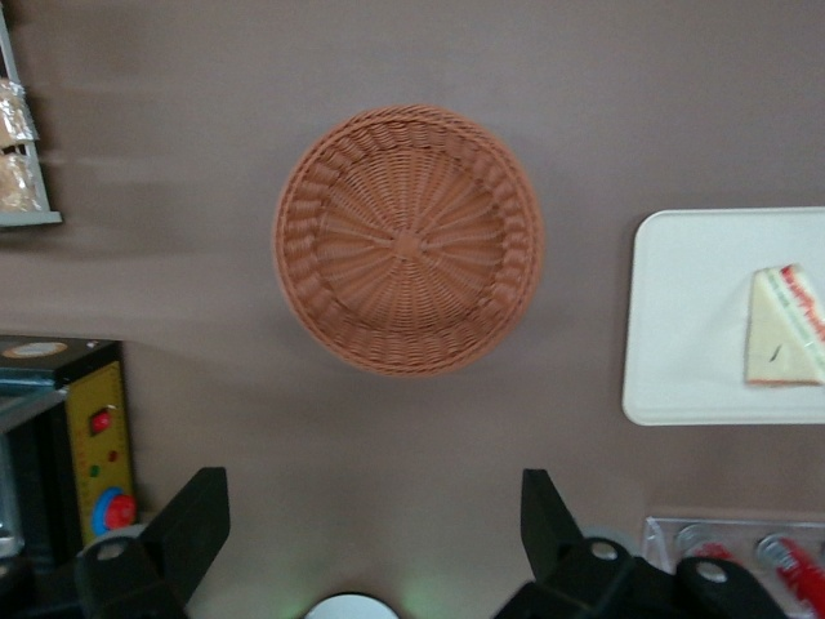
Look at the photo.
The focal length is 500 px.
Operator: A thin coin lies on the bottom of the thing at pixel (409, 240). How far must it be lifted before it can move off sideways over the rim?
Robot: ~1.9 in
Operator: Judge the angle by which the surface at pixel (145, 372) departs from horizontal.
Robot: ~0°
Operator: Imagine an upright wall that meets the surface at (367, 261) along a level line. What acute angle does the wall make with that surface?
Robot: ~89°
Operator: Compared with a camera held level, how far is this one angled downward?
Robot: ~78°
